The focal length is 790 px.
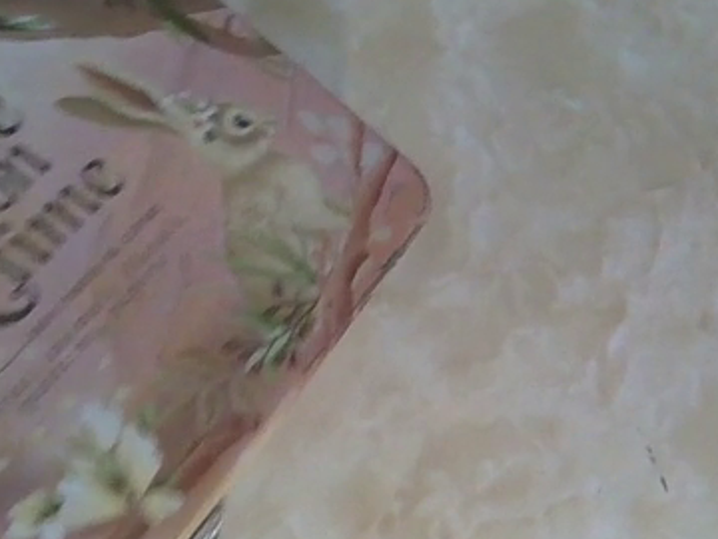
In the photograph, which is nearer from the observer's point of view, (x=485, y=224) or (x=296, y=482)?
(x=296, y=482)

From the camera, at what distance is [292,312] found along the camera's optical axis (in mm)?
212

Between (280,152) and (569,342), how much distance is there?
0.169 meters

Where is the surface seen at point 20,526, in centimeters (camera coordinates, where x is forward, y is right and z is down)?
(17.8, -7.5, 5.7)

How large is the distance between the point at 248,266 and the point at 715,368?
24.5cm

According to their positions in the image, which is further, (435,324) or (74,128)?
(435,324)

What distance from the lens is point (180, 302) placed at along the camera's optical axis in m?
0.205

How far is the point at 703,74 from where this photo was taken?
1.356 feet

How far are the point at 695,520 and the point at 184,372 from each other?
241 mm

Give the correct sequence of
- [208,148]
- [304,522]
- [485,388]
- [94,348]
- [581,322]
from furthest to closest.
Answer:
[581,322] → [485,388] → [304,522] → [208,148] → [94,348]

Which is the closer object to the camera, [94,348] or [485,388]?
[94,348]

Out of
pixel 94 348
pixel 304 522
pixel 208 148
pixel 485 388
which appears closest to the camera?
pixel 94 348

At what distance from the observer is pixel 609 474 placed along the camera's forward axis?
0.318 metres

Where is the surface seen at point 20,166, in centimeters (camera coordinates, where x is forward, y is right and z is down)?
(20.5, -8.3, -2.5)

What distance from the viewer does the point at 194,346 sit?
0.202 m

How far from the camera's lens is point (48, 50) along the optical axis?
0.216 metres

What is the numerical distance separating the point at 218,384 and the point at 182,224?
0.043 meters

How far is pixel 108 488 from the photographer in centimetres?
18.5

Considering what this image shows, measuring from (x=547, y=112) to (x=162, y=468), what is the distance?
258 millimetres

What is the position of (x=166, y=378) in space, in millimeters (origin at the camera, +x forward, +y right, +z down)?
(198, -47, 27)

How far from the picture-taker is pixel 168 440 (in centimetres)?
19.3

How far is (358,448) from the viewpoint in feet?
0.957

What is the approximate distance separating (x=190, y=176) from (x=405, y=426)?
0.134 metres
